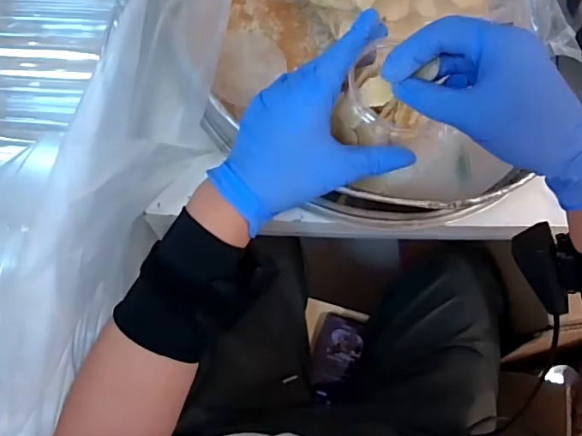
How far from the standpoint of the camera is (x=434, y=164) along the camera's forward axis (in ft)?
1.660

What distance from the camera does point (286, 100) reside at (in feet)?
1.132

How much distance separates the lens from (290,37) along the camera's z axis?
0.516 metres

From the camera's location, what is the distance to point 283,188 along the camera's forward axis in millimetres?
348

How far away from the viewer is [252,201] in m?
0.343

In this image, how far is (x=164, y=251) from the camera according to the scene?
1.170 feet

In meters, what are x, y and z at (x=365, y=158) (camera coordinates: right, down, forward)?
(0.051, -0.040, 0.358)

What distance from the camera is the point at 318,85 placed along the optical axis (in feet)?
1.115

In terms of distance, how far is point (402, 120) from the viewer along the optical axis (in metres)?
0.379

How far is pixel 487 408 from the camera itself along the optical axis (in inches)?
21.98
